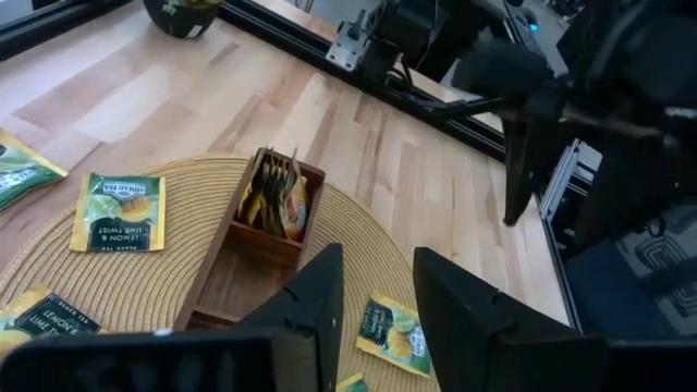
The spot at pixel (x=167, y=239) closer than the spot at pixel (x=408, y=253)?
Yep
Can you see whether the spot at pixel (x=239, y=28) or the spot at pixel (x=506, y=103) is farther from the camera?
spot at pixel (x=239, y=28)
Is the spot at pixel (x=78, y=290) nearer than 36 centimetres to the camera or not?
Yep
Estimate the camera's range to the spot at pixel (x=384, y=143). Answer in cm. Number only.
54.7
The spot at pixel (x=527, y=322) is how far from the camera? Answer in cm. Number only.
6.2
Next, the distance between the spot at pixel (x=408, y=253) and the spot at pixel (x=78, y=290). Answer in cm. Number only.
31.8
